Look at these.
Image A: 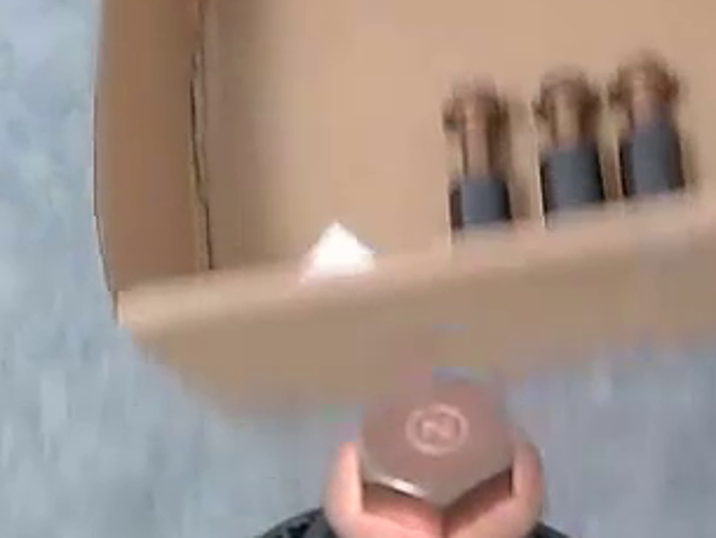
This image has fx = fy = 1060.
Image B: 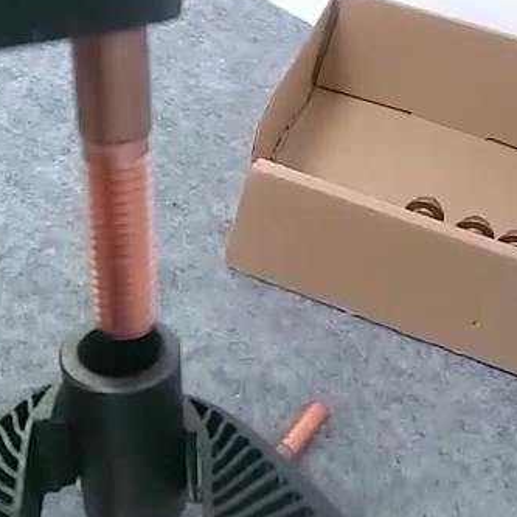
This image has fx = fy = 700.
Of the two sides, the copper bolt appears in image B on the left.
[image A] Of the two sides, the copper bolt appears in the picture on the right.
